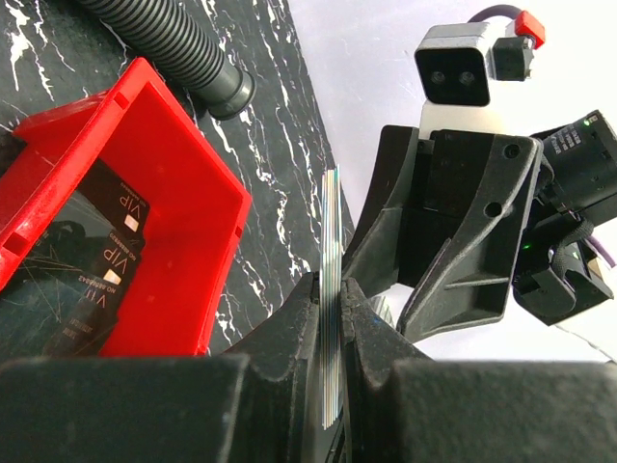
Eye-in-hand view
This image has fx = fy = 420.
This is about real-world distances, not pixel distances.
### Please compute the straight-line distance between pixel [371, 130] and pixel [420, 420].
Approximately 69.7 cm.

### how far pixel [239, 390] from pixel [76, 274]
Approximately 24.9 cm.

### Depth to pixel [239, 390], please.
Approximately 3.4 cm.

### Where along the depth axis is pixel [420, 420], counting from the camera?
Approximately 3.0 cm.

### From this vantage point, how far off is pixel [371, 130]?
Approximately 69.5 cm.

